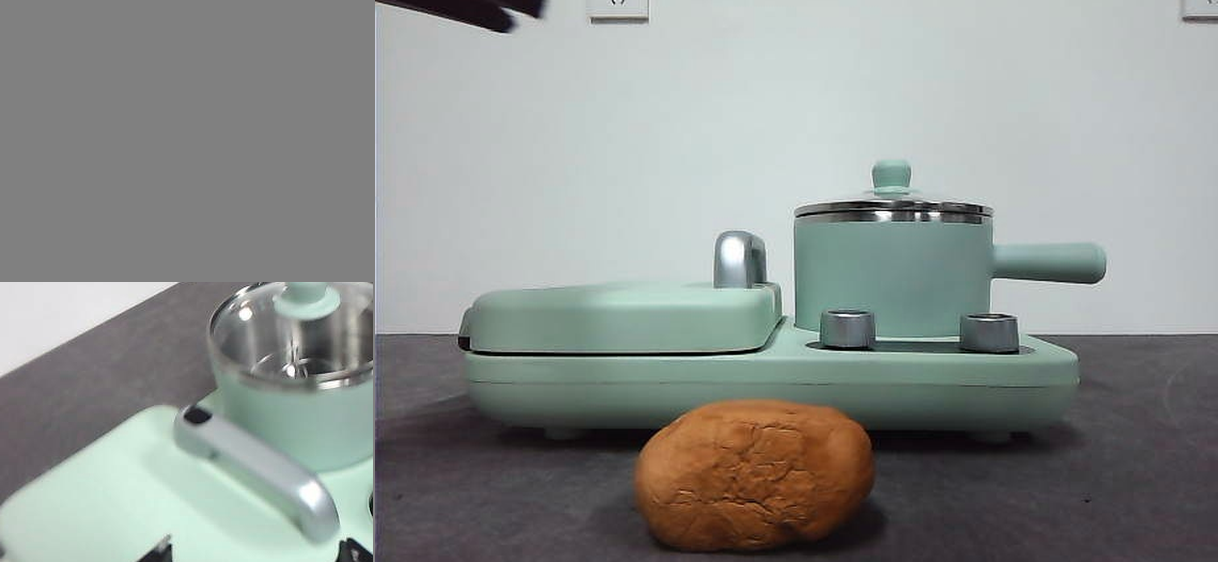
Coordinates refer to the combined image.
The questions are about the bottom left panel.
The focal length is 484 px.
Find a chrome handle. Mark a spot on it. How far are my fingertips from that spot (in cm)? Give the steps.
Where the fingertips would meet: pixel (259, 556), depth ~ 12.3 cm
Chrome handle: pixel (259, 472), depth ~ 29.7 cm
Ahead = object depth - fingertip depth = 29.7 - 12.3 = 17.4 cm
Right of the fingertips ~ 0.1 cm
Down from the fingertips ~ -0.9 cm
Total distance = sqrt(ahead**2 + right**2 + down**2) = sqrt(17.4**2 + 0.1**2 + (-0.9)**2) = 17.4 cm
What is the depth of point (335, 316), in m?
0.398
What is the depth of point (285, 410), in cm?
33.9
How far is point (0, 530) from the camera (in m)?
0.339
